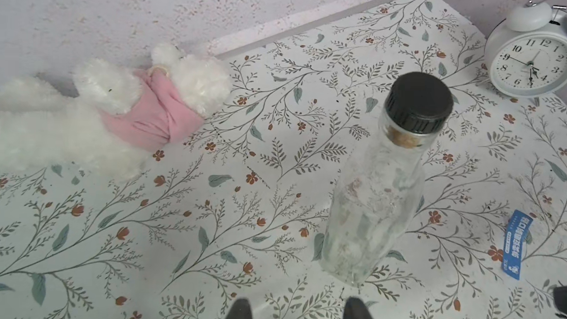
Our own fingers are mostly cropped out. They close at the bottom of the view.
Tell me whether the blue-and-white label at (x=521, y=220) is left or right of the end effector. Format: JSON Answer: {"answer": "right"}
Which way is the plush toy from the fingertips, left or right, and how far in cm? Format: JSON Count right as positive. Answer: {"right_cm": -18.6}
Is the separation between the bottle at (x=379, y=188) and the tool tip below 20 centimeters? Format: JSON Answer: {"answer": true}
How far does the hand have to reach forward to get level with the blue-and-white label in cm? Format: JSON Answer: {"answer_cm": 22.3}
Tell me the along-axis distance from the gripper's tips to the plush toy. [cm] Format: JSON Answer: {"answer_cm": 24.8}
